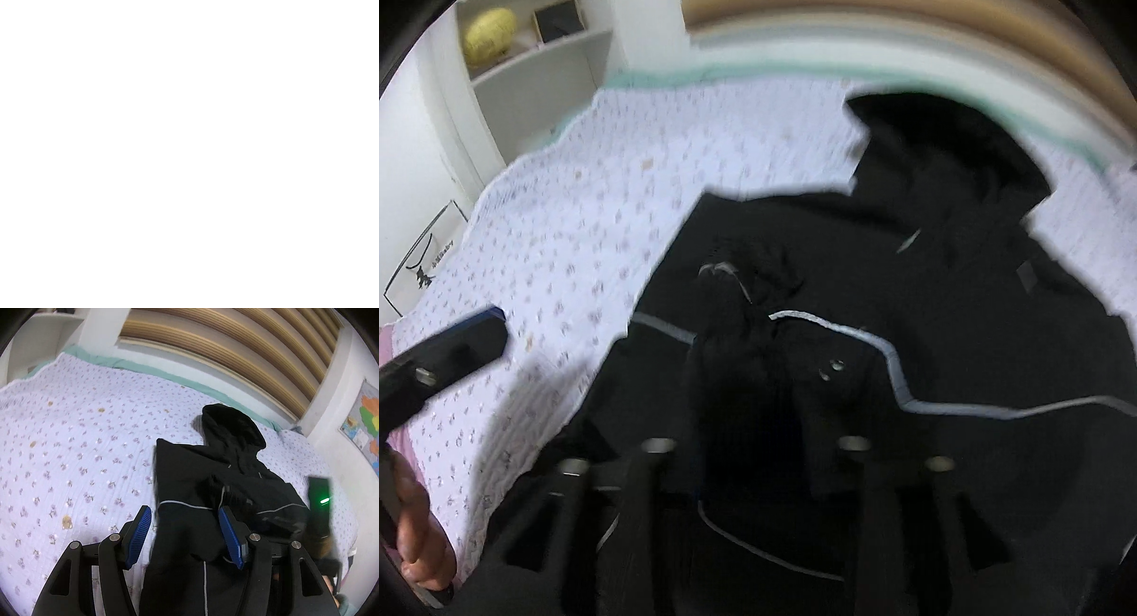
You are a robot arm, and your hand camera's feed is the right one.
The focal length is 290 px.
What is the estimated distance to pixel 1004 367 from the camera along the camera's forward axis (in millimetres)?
150

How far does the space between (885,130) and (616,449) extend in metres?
0.413

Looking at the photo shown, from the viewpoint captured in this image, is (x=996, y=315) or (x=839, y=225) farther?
(x=839, y=225)

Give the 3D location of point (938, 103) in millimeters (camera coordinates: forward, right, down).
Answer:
(242, 230, -272)

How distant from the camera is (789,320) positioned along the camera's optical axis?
0.211 meters

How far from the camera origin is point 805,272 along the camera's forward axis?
0.230 metres

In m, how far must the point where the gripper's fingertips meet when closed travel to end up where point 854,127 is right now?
0.527

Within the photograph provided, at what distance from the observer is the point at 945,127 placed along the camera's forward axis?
10.33 inches

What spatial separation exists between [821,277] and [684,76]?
3.088ft

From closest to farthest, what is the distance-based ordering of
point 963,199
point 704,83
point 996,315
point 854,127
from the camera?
point 996,315
point 963,199
point 854,127
point 704,83

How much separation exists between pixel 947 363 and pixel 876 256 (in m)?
0.105

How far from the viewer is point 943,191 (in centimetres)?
24.6

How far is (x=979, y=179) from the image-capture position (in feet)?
0.846

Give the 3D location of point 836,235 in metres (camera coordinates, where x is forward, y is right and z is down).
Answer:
(0.242, 0.069, -0.070)

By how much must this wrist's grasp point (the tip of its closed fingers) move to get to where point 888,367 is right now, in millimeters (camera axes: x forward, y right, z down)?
(50, 86, -2)

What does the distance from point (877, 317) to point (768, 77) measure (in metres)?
0.783

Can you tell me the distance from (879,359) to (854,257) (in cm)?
9.0

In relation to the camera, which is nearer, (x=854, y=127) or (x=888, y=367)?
(x=888, y=367)

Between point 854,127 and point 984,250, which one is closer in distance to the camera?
point 984,250

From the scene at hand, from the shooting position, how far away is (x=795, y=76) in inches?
23.53

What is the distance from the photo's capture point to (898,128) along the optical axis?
286mm

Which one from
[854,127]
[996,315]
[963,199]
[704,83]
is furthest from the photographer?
[704,83]

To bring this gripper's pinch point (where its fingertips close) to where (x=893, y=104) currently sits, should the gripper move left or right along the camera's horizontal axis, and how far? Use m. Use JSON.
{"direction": "right", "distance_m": 0.170}

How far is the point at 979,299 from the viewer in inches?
7.32

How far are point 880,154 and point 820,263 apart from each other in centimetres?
18.5

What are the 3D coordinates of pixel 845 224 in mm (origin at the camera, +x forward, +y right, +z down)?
(245, 78, -83)
